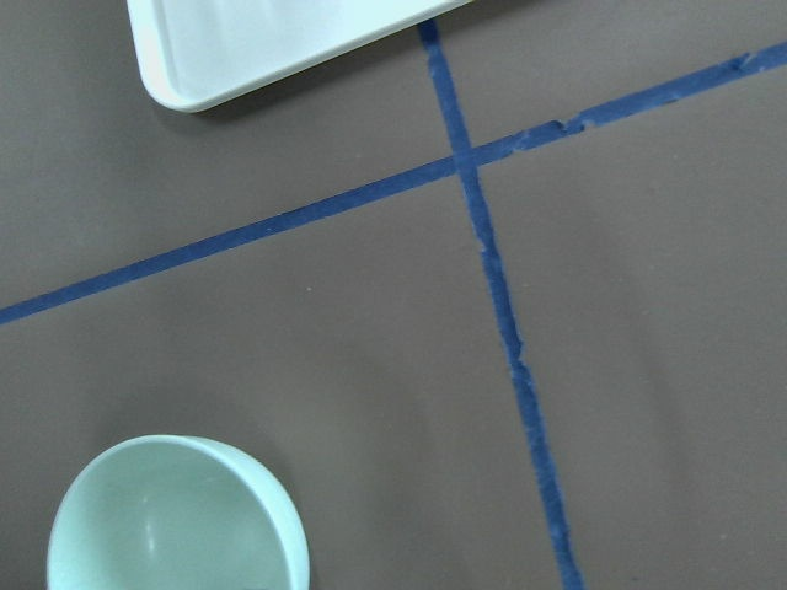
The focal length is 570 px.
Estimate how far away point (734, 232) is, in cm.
25.8
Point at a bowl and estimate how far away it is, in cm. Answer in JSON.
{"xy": [165, 513], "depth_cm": 31.6}
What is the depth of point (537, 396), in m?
0.277
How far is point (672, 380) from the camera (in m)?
0.262
